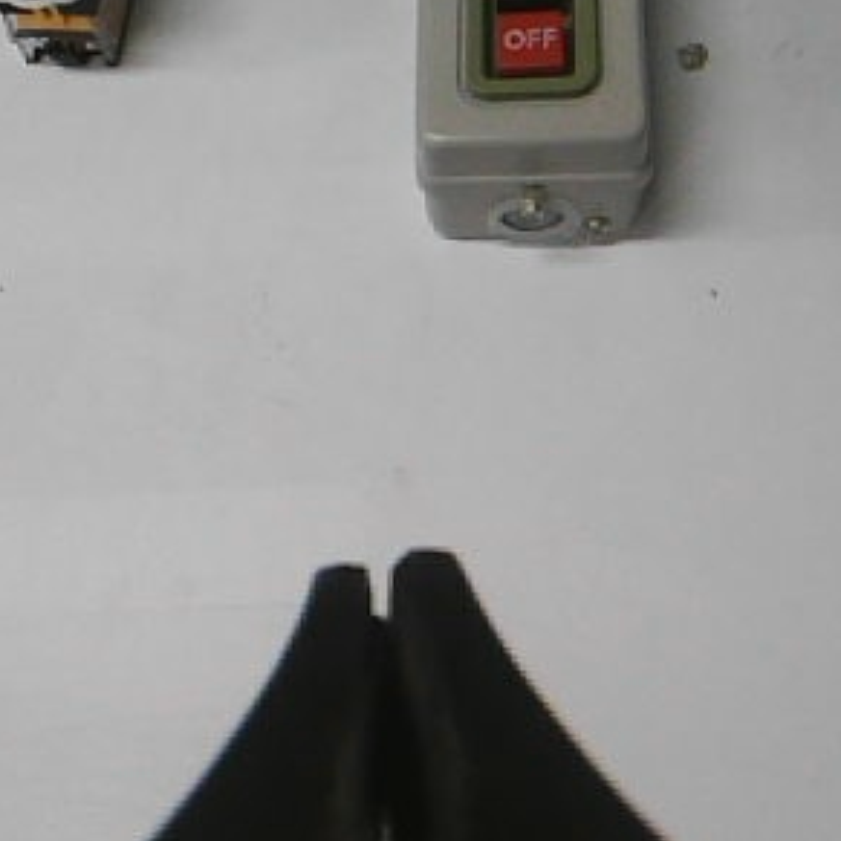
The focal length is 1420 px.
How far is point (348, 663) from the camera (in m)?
0.093
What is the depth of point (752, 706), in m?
0.324
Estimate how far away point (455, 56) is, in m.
0.358
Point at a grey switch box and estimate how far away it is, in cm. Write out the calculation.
Pixel: (533, 111)
Opposite edges: (420, 43), (643, 43)
Apparent size = 643 − 420 = 223 px
Actual size ≈ 5.6 cm
Depth = focal length × actual size / apparent size = 1420 × 5.6 / 223 = 35.7 cm
